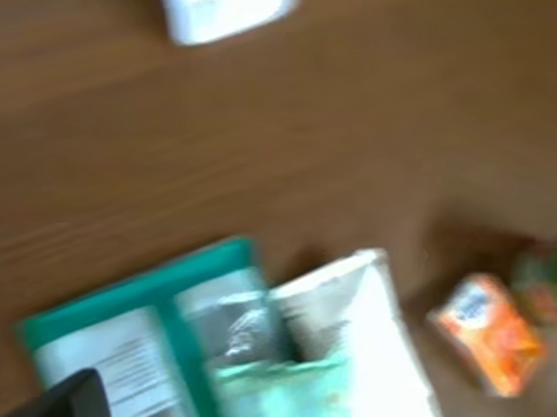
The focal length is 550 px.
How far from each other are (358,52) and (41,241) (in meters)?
0.272

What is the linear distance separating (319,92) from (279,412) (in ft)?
0.777

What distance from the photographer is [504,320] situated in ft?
1.223

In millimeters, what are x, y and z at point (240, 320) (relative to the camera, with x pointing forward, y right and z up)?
(359, -23, -73)

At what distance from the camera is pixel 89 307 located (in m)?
0.345

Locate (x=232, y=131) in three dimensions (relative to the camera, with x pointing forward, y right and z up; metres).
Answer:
(0.405, -0.032, 0.056)

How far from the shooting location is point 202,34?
406mm

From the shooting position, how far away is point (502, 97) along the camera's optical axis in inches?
17.84

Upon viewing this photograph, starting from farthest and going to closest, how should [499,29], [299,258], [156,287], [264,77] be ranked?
1. [499,29]
2. [264,77]
3. [299,258]
4. [156,287]

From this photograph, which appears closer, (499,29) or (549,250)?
(549,250)

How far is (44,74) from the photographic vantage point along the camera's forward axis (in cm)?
39.4

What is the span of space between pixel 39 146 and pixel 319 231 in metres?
0.196

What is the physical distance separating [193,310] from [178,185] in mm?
89

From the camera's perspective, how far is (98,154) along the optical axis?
0.386m

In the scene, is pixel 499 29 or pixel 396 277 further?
pixel 499 29

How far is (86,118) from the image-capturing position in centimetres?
39.1

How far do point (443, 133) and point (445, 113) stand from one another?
0.019m

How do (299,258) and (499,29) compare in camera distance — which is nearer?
(299,258)

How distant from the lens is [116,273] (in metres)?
0.368

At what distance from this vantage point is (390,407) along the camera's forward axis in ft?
1.113

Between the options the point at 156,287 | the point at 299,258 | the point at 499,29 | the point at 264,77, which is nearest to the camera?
the point at 156,287

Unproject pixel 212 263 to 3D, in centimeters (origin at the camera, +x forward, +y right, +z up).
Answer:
(36.7, -4.2, -3.6)

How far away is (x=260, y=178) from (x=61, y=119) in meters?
0.139
